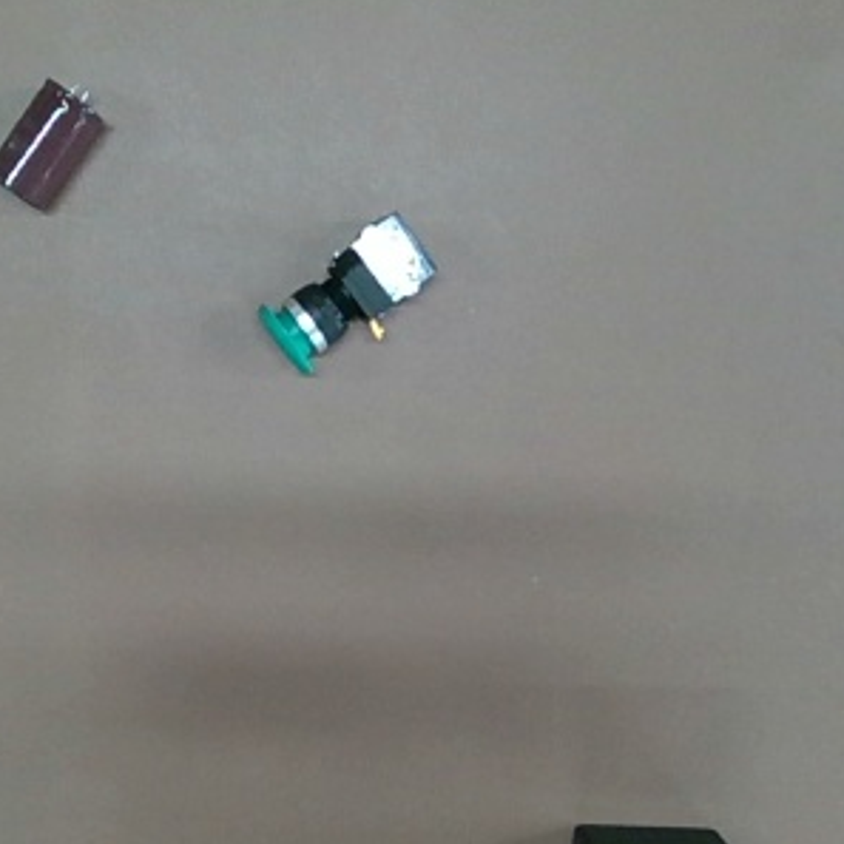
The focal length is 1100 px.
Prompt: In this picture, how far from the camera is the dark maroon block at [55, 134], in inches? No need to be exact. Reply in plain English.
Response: Seen from the camera, the dark maroon block at [55, 134] lies at a depth of 19 in.

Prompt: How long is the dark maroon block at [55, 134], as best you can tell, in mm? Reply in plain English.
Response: From one end to the other, the dark maroon block at [55, 134] is roughly 54 mm.

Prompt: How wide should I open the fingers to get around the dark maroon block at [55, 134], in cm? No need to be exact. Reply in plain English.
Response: Measured across, the dark maroon block at [55, 134] comes to 3 cm.

